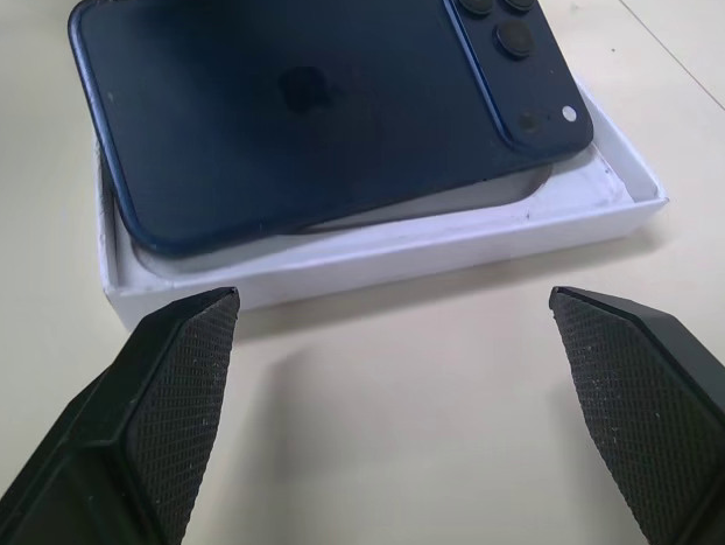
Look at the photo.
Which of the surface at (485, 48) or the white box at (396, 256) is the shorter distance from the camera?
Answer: The white box at (396, 256).
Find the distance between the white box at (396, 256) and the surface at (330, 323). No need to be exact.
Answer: 3 centimetres.
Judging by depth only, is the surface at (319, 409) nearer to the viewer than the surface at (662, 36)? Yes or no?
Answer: Yes.
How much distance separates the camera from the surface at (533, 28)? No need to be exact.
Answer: 16 centimetres.
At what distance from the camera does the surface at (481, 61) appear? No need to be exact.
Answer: 15 centimetres.
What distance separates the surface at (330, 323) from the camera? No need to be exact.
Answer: 13 centimetres.
